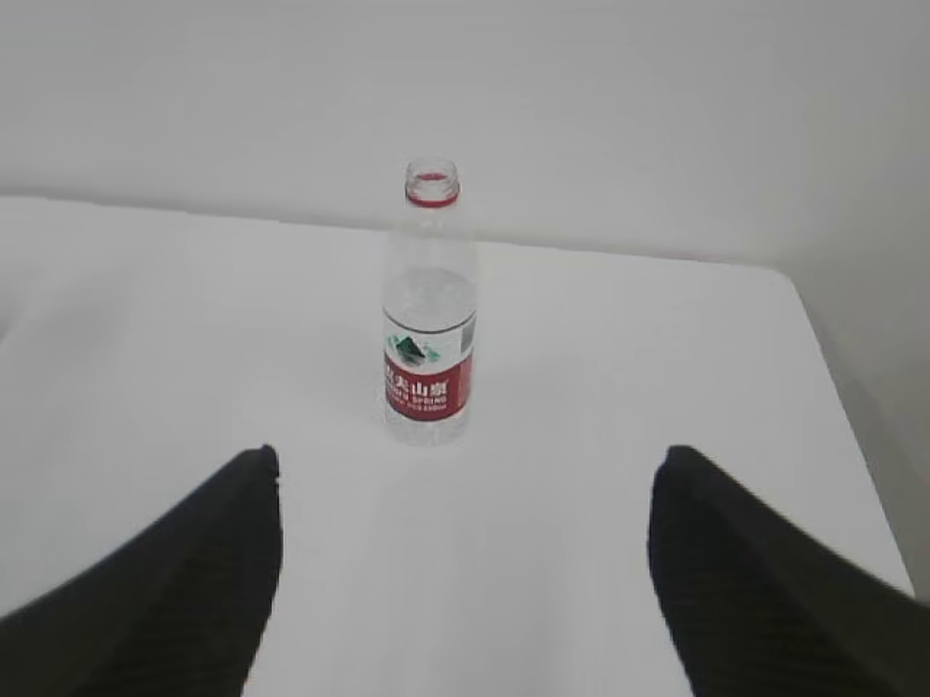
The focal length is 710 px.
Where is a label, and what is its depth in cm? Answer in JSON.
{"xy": [427, 363], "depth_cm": 45.8}
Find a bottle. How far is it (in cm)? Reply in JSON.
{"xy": [430, 269], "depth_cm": 42.6}
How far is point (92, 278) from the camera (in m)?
0.642
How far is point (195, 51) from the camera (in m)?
0.623
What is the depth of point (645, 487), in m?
0.509
